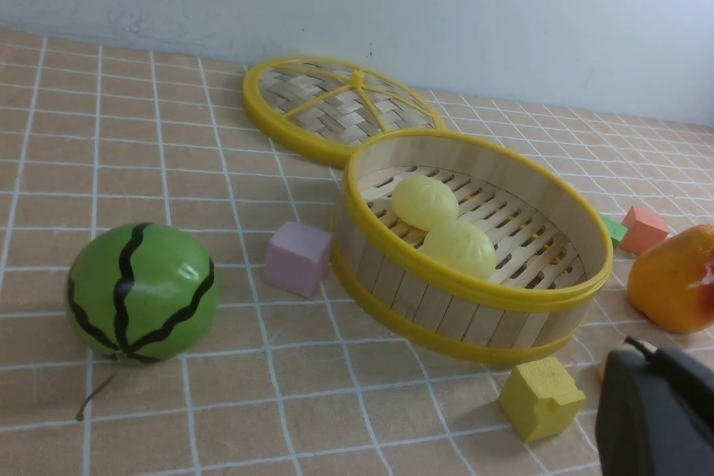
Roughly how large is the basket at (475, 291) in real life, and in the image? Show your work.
True span ≈ 19.0 cm
Edges: (342, 186), (585, 307)
Apparent span = √((585 − 342)² + (307 − 186)²) = 271 px
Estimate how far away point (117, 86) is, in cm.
56.4
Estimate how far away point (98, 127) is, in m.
0.504
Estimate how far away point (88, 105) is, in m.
0.525
